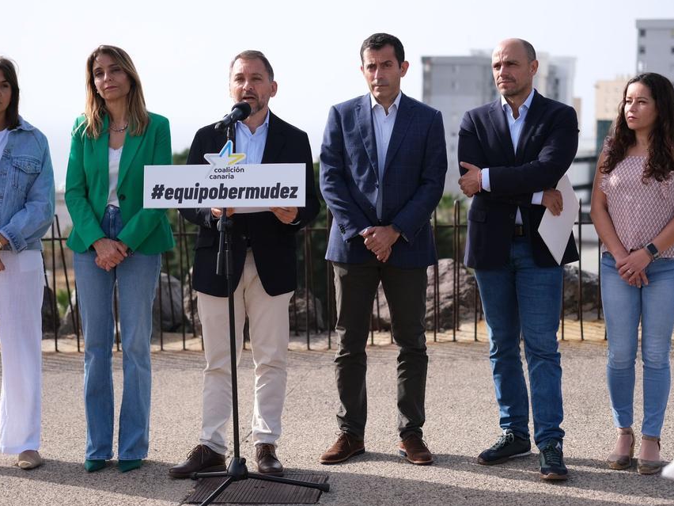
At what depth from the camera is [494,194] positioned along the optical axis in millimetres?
5393

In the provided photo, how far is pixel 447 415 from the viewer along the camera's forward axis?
22.0 ft

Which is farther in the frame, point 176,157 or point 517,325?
point 176,157

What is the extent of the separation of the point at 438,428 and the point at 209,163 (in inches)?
96.0

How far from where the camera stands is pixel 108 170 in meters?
5.48

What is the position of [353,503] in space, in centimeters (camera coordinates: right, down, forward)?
(8, 127, 494)

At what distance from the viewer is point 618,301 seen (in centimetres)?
537

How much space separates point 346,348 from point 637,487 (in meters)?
1.75

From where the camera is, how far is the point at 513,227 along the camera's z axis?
17.8 ft

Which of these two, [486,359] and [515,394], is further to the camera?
[486,359]

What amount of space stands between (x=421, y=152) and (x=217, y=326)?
1.50m

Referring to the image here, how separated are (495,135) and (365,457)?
201 centimetres

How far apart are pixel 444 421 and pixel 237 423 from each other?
210 cm

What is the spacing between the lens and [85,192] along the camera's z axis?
219 inches

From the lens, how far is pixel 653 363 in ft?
17.6

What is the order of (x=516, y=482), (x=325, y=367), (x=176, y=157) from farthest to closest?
(x=176, y=157) → (x=325, y=367) → (x=516, y=482)

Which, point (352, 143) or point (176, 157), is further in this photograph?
point (176, 157)

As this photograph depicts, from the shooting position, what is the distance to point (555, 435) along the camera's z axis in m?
5.38

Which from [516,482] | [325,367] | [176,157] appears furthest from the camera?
[176,157]

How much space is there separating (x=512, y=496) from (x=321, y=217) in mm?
27070

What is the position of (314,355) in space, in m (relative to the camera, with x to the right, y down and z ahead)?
(-0.20, 0.92, 8.82)

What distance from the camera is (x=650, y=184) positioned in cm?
531

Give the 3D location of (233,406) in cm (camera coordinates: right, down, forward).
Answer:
(-53, 78, 498)
